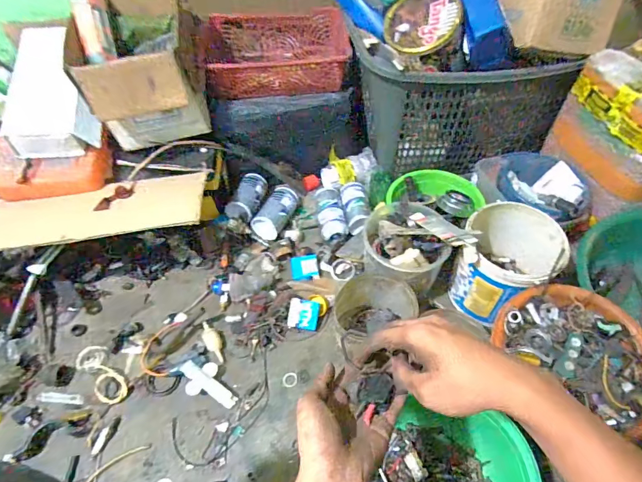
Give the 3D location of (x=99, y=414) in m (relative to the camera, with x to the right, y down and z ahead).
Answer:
(-0.395, 0.313, 0.736)

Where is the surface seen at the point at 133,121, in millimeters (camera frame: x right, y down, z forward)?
(-373, -237, 851)

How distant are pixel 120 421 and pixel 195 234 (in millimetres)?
401

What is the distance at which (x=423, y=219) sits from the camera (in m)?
0.75

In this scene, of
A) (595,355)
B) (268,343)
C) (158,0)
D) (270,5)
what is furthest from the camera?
(270,5)

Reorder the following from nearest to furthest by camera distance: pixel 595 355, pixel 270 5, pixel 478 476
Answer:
pixel 595 355 → pixel 478 476 → pixel 270 5

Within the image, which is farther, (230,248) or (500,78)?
(230,248)

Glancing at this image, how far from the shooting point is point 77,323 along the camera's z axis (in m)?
0.85

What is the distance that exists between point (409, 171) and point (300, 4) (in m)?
0.50

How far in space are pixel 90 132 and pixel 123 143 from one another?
0.06 m

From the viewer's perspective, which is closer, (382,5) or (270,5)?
(382,5)

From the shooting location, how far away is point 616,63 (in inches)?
28.45

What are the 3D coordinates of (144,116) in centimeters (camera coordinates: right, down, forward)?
(-35.2, -24.8, 85.3)

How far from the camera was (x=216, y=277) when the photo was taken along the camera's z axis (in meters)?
0.88

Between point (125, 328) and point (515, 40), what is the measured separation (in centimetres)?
95.1

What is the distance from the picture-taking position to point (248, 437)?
0.69 metres

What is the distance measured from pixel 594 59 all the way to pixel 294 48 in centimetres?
68.1

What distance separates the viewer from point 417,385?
0.33 m

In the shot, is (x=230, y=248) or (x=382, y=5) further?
(x=230, y=248)

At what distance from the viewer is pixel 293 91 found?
3.159 feet

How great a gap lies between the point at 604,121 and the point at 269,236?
2.381ft

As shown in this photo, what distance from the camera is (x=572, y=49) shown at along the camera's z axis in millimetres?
756

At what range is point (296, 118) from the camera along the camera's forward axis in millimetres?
991
